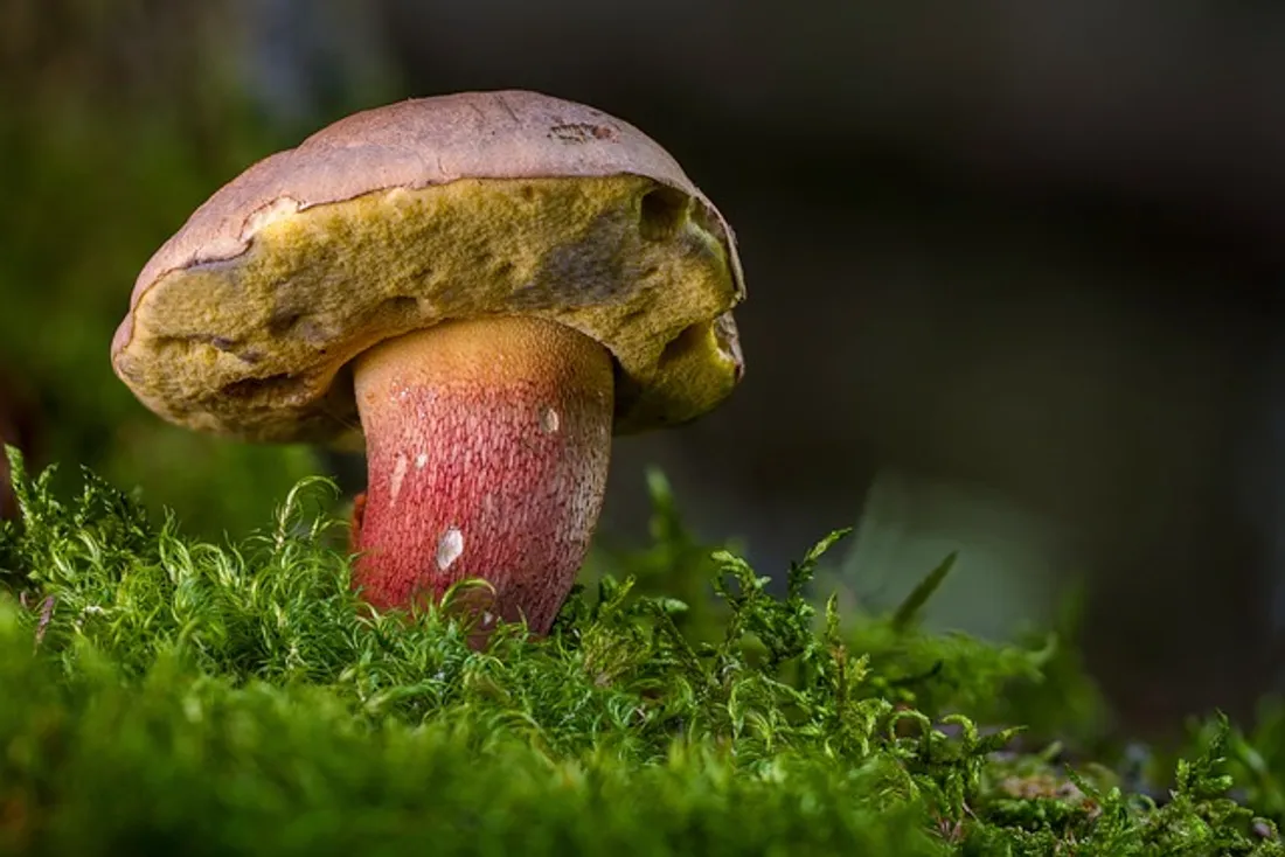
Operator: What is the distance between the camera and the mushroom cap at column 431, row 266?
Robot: 23 centimeters.
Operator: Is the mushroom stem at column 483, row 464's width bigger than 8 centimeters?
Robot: No.
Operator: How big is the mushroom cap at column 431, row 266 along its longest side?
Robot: 9 centimeters.
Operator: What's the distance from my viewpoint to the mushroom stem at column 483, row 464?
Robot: 25 centimeters.
